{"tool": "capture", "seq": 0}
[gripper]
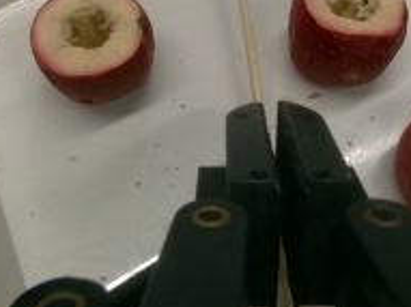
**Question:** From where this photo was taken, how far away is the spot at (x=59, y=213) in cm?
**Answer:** 11.0 cm.

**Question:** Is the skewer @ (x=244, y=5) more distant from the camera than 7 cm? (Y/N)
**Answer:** Y.

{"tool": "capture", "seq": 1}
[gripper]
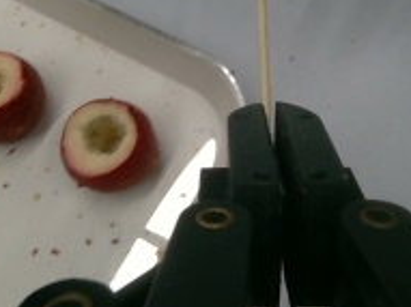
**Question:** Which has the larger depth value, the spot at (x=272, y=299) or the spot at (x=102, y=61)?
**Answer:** The spot at (x=102, y=61).

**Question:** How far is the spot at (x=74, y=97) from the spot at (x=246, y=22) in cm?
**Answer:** 7.2 cm.

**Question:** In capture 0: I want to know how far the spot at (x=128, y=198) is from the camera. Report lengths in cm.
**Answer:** 11.1 cm.

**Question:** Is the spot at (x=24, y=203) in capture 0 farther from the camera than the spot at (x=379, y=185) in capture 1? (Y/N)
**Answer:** N.

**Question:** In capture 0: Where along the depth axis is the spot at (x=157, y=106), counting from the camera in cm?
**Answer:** 12.1 cm.

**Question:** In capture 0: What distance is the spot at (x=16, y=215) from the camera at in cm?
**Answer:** 11.0 cm.

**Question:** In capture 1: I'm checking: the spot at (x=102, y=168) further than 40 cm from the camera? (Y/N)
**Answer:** N.

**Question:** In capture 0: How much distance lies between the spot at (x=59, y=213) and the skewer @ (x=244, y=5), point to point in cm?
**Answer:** 7.5 cm.

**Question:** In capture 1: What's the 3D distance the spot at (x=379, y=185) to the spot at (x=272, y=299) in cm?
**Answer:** 9.2 cm.

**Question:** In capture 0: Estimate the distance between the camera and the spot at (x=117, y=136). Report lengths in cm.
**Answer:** 11.8 cm.

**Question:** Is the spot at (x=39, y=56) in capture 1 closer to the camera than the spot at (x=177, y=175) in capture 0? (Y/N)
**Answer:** N.

